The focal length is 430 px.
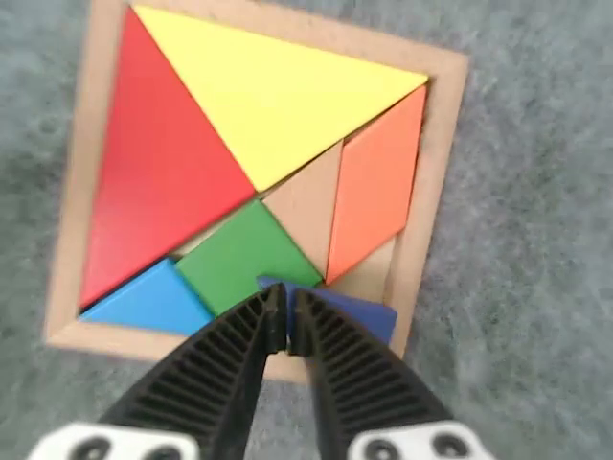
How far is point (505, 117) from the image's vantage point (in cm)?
16.4

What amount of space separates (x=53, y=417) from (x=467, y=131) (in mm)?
182

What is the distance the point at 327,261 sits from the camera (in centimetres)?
15.2

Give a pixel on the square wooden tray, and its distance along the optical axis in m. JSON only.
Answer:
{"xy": [438, 144], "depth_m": 0.153}

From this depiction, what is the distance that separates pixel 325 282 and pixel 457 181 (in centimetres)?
6.3

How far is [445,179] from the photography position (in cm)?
16.3

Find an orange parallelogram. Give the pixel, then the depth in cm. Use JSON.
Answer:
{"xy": [375, 186], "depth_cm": 15.0}

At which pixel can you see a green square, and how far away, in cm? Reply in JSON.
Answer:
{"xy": [251, 251], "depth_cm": 14.7}

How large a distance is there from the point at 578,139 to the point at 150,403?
172 mm

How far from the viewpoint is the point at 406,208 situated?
15.2 cm

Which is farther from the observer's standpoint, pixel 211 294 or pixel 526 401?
pixel 526 401

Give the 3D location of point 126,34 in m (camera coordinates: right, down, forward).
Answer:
(-0.057, -0.062, 0.142)

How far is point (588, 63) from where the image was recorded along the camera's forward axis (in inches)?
6.52

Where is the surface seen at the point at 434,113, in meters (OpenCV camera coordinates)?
(0.047, -0.039, 0.153)

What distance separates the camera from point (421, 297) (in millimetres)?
165

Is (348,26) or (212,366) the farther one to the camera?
(348,26)

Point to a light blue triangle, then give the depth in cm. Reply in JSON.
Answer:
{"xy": [154, 299], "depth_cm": 14.7}

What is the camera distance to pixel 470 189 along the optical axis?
16.4 centimetres

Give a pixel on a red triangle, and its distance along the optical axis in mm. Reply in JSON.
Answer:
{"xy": [158, 162], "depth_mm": 144}

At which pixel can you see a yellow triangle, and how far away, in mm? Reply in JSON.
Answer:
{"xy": [277, 91], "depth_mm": 147}

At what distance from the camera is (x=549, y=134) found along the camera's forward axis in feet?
0.544

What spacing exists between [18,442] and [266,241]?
114mm

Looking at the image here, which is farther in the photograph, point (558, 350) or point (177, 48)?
point (558, 350)
